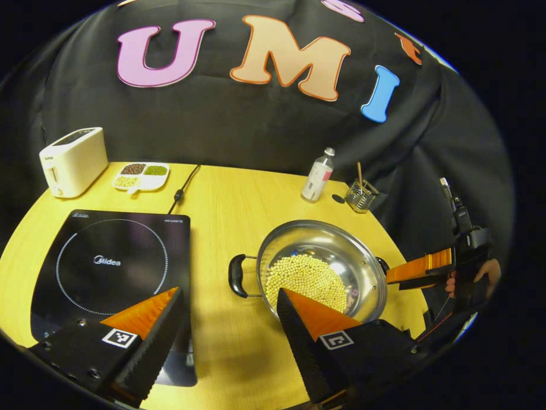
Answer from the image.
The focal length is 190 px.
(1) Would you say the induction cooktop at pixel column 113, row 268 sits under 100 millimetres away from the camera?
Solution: No.
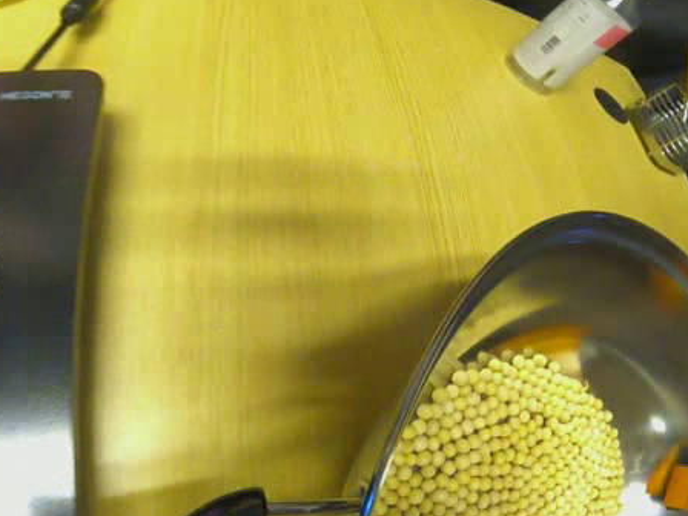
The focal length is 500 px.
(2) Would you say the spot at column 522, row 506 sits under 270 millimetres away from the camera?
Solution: Yes.
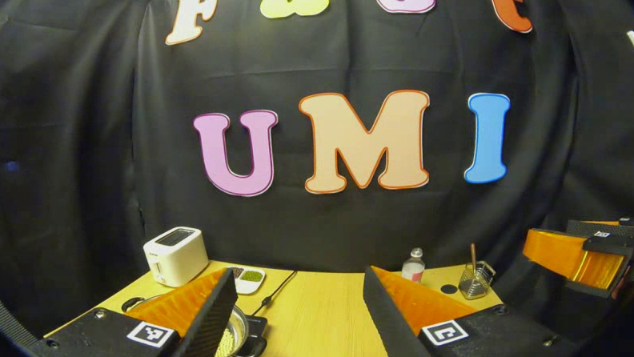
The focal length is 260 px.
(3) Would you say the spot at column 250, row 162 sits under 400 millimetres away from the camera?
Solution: No.
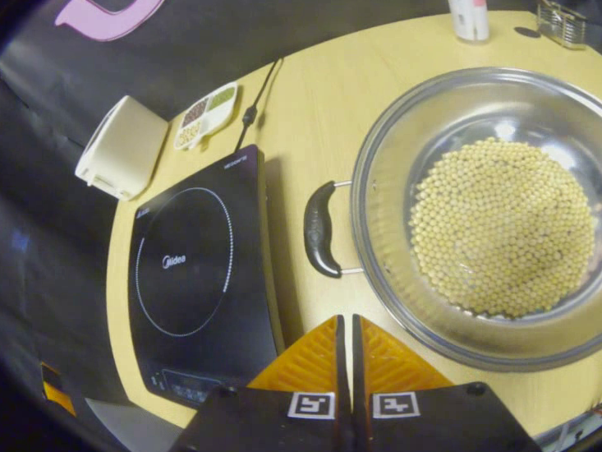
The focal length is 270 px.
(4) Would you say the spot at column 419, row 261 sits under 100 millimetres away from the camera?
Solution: No.
